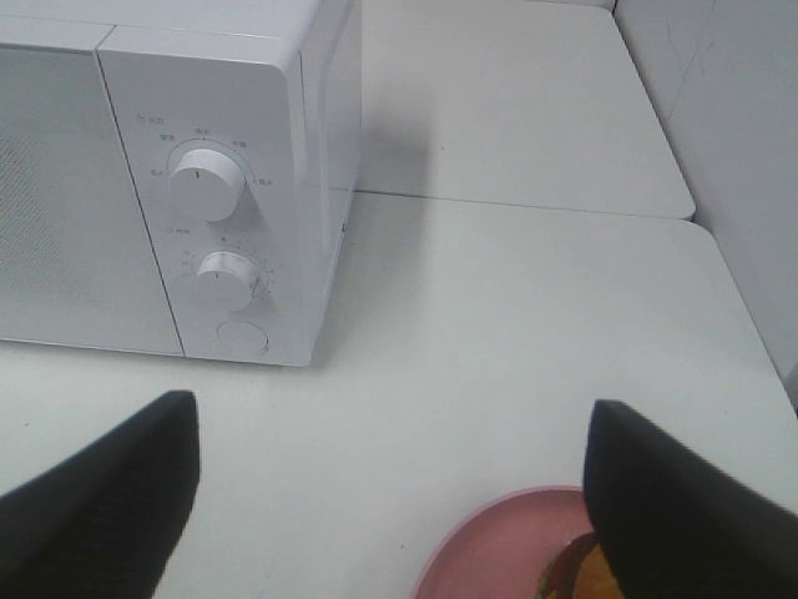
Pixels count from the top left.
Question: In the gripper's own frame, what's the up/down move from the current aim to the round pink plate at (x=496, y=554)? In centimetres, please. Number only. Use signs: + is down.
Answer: 21.4

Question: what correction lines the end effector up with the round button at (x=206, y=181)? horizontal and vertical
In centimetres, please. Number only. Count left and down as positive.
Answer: (9.7, -0.2)

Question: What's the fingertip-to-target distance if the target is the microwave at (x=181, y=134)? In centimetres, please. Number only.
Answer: 26.1

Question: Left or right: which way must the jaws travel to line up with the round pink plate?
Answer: right

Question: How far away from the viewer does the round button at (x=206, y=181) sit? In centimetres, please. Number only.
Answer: 32.8

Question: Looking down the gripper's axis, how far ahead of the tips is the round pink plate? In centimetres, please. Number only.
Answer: 18.6

